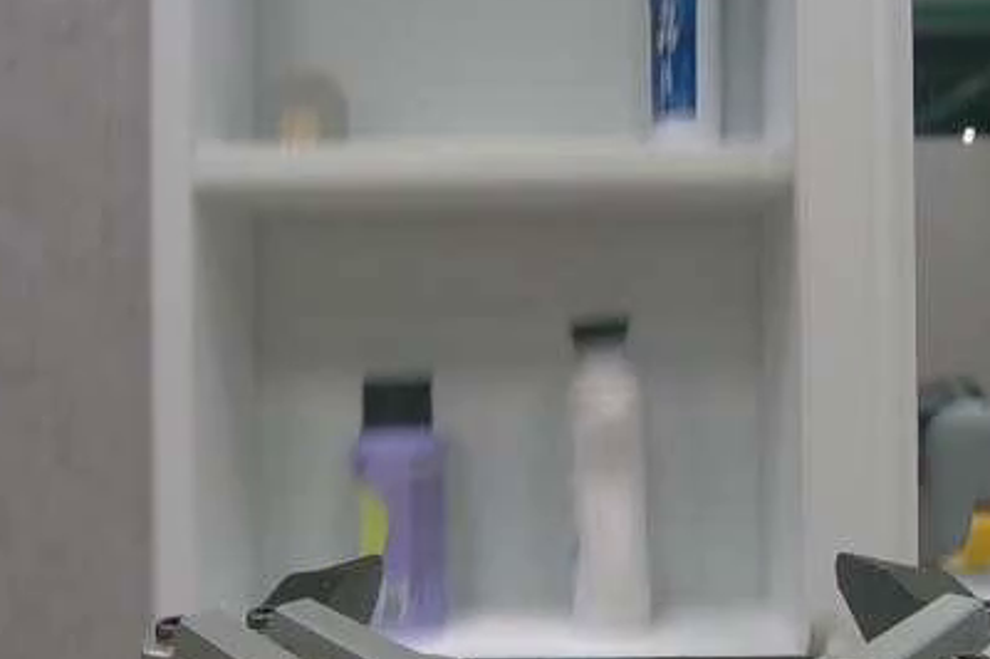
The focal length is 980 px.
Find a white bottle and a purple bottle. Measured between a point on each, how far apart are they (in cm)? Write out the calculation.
White bottle: at (610, 474), depth ≈ 45.9 cm
Purple bottle: at (399, 499), depth ≈ 45.3 cm
Gap in the image plane ≈ 9.8 cm
Depth gap = 45.9 - 45.3 = 0.6 cm
Distance = √(gap in the image plane² + depth gap²) = √(9.8² + 0.6²) = 9.8 cm
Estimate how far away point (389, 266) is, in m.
0.521
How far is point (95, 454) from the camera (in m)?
0.527
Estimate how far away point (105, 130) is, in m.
0.527
